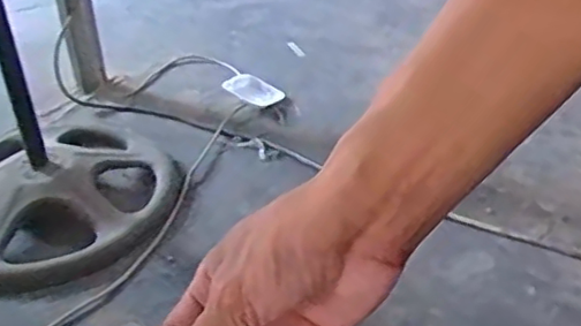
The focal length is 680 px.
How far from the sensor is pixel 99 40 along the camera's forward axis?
1700 mm

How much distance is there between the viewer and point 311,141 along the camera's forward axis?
151.7cm

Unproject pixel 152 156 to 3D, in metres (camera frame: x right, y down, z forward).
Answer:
(-0.281, -0.014, 1.380)

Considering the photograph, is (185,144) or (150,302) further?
(185,144)

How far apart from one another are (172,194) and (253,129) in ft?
0.92

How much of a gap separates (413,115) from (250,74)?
1.35 m

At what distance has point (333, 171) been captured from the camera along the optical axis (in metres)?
0.31

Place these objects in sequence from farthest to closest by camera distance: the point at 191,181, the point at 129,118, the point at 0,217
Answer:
the point at 129,118 > the point at 191,181 > the point at 0,217

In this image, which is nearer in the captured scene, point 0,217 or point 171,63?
point 0,217

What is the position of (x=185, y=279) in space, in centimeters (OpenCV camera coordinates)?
(-17.9, 19.8, 114.5)

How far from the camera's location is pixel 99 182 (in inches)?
50.50

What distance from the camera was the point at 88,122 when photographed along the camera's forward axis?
152.6 cm

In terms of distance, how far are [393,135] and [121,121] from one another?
51.46 inches

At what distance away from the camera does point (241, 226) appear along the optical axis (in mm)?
325

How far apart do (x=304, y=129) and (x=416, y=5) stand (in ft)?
2.44

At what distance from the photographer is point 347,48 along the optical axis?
1803 mm

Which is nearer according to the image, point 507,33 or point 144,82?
point 507,33

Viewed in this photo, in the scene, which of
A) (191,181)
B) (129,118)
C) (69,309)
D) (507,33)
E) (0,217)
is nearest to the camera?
(507,33)

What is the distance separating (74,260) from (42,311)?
104mm

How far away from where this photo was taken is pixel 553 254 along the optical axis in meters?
1.13

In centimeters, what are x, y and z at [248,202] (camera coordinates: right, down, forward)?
(-8.2, 7.7, 132.5)

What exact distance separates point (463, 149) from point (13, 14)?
2047 mm

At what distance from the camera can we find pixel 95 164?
1.29 m
